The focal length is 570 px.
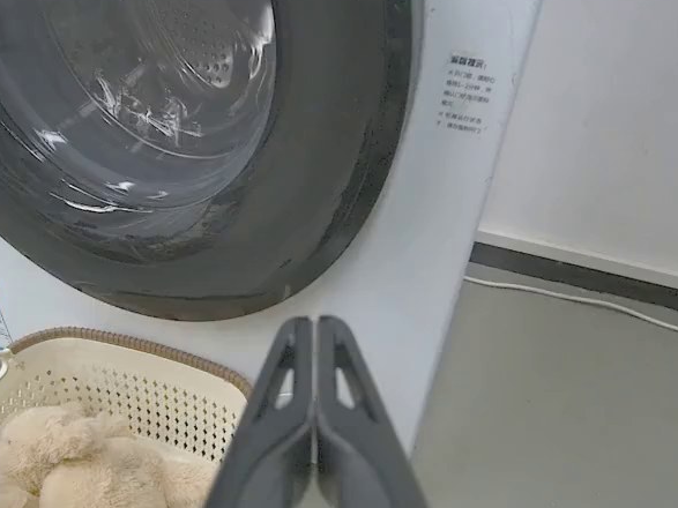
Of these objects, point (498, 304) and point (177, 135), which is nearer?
point (177, 135)

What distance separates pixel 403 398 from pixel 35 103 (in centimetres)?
44.3

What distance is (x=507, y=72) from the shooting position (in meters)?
0.362

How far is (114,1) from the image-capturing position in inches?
18.23

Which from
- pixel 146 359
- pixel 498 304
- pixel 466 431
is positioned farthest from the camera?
pixel 498 304

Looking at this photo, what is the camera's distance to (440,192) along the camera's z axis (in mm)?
415

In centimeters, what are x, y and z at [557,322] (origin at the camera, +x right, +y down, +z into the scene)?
(35.7, 11.4, 95.5)

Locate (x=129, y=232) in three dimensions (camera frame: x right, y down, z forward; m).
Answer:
(-0.185, -0.019, 0.494)

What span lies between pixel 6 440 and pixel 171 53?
406 mm

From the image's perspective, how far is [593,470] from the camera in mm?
713

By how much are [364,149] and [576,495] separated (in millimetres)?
549

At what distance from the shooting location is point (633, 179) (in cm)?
91.1

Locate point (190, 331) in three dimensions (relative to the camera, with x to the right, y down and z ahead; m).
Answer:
(-0.157, 0.081, 0.584)

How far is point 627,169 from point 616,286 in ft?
0.698

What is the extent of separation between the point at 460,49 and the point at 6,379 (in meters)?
0.544

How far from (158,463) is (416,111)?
1.392 feet

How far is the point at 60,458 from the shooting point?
51.8 cm

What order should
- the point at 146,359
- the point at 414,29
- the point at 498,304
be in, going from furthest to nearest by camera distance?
the point at 498,304
the point at 146,359
the point at 414,29

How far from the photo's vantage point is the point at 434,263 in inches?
17.63

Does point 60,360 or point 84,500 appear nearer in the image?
point 84,500

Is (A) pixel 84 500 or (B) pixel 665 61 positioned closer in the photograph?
(A) pixel 84 500

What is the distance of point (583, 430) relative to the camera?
76.7 cm

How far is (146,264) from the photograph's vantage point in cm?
49.3
